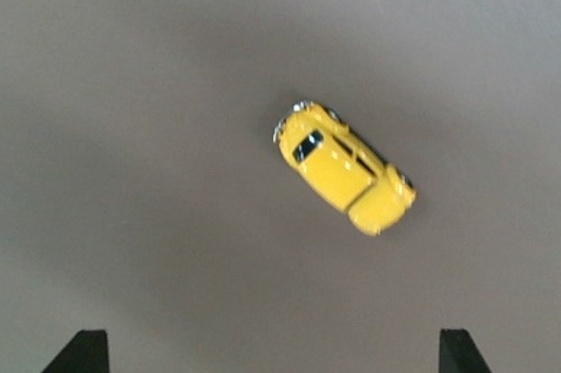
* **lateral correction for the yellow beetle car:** Right by 0.014 m.
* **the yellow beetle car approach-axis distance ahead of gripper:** 0.211 m.
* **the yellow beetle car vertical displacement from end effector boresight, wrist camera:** Up by 0.034 m.
